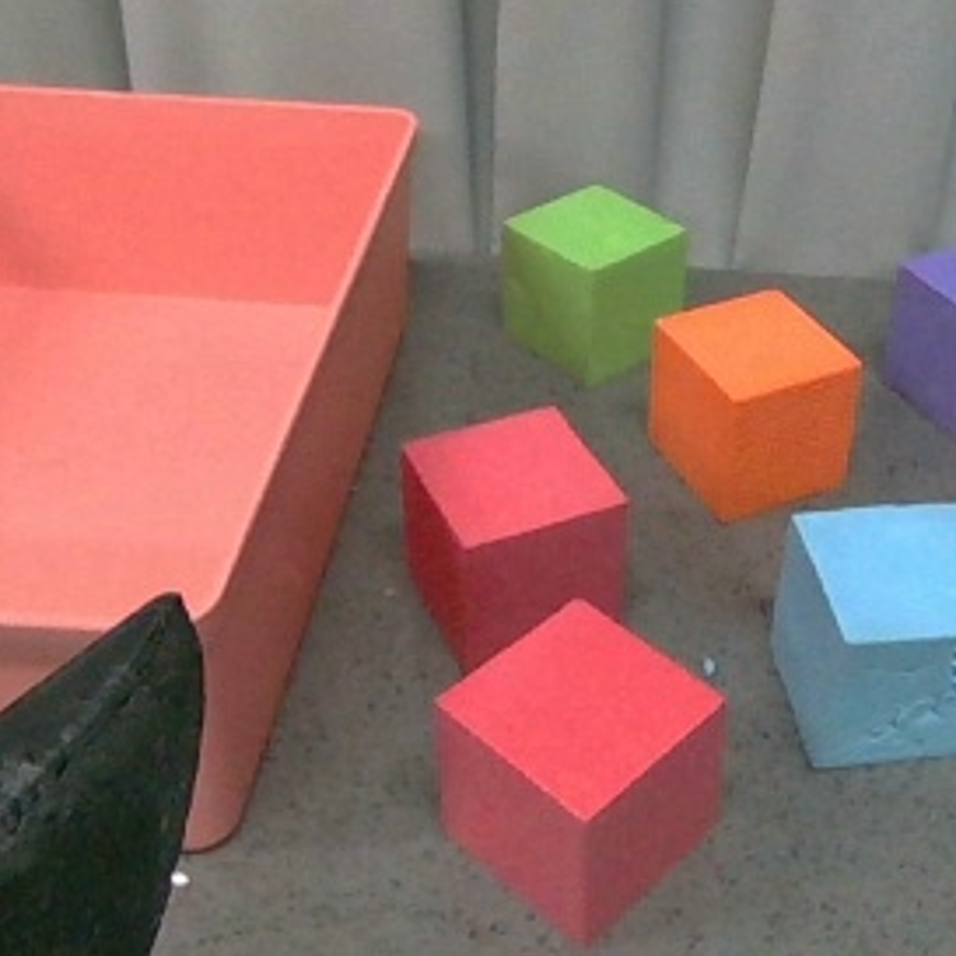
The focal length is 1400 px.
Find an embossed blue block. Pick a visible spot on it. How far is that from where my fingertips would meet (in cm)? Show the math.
Where the fingertips would meet: pixel (787, 649), depth ≈ 10.2 cm
Embossed blue block: pixel (894, 639), depth ≈ 41.9 cm
Ahead = object depth − fingertip depth = 41.9 − 10.2 = 31.7 cm
Right of the fingertips ≈ 6.4 cm
Down from the fingertips ≈ 5.5 cm
Straight-line distance = √(ahead² + right² + down²) = √(31.7² + 6.4² + 5.5²) = 32.8 cm
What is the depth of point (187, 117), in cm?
61.9
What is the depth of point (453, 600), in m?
0.47
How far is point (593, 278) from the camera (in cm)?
60.0
